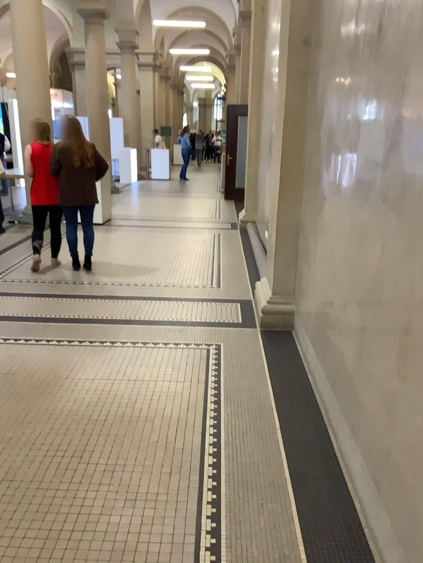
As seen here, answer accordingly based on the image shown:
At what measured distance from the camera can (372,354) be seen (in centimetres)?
193

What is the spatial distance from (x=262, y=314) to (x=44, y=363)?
6.00 feet

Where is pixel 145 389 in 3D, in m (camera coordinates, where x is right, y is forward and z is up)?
(-0.41, 2.86, -0.67)

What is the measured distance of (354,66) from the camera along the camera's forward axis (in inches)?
91.3

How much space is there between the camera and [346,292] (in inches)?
92.7

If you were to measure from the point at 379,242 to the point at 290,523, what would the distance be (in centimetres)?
120

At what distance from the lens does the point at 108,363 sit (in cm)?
318

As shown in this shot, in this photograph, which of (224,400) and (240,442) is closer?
(240,442)

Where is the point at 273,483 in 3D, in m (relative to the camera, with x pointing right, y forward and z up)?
(0.28, 2.13, -0.93)

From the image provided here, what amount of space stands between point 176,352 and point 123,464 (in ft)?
4.01

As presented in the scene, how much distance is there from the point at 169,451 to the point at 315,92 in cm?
239

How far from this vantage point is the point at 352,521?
6.38 ft

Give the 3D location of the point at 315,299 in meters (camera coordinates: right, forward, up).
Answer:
(0.66, 3.04, -0.12)

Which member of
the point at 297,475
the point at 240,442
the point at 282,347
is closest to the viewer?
the point at 297,475

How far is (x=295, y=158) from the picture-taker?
360 cm

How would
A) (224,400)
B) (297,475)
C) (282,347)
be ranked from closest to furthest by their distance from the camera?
(297,475) → (224,400) → (282,347)

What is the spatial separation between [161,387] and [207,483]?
87 centimetres

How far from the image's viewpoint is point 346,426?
7.38 feet

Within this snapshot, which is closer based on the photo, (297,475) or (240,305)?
(297,475)

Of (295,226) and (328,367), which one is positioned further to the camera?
(295,226)

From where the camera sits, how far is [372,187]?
6.57ft

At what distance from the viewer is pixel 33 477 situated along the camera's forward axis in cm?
212

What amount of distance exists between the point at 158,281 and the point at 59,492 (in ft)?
9.78
